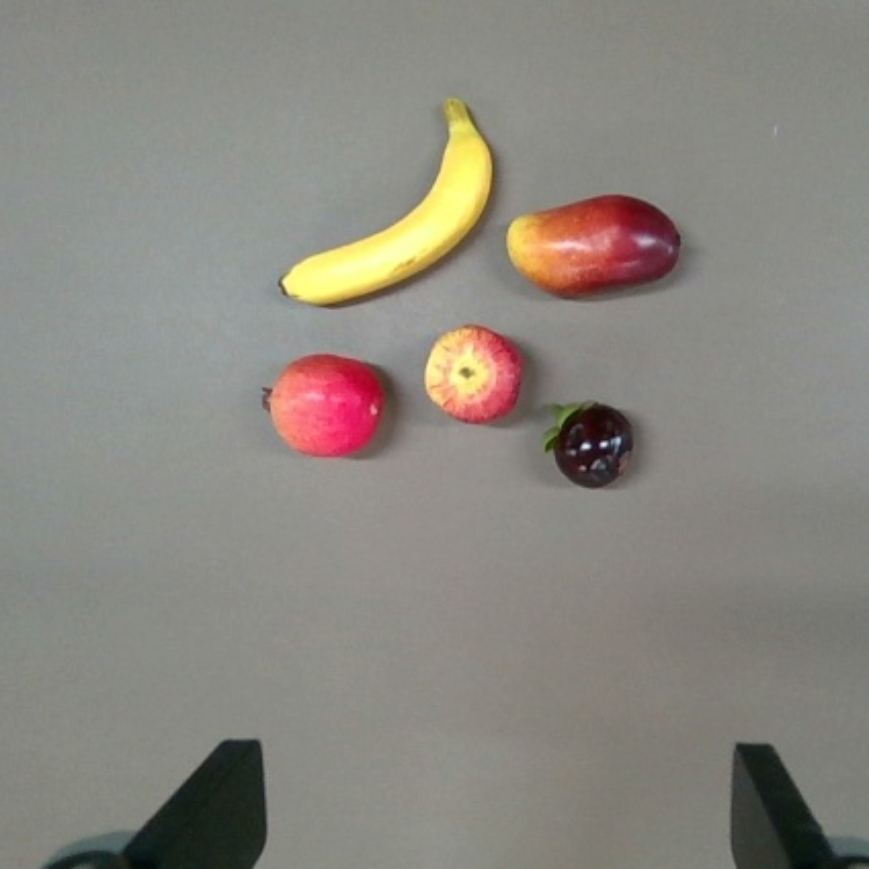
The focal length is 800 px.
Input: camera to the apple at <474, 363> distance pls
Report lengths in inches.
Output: The apple at <474, 363> sits about 21.7 in away.
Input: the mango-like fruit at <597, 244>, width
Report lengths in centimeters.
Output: Probably around 6.3 cm.
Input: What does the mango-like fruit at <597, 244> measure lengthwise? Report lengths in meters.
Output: It's 0.115 m long.
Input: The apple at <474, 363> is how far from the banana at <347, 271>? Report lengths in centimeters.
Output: Around 12.2 cm.
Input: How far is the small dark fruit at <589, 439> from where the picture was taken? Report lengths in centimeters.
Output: It's roughly 56.6 cm from the lens.
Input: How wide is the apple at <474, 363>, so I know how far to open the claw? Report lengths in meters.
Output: About 0.065 m.
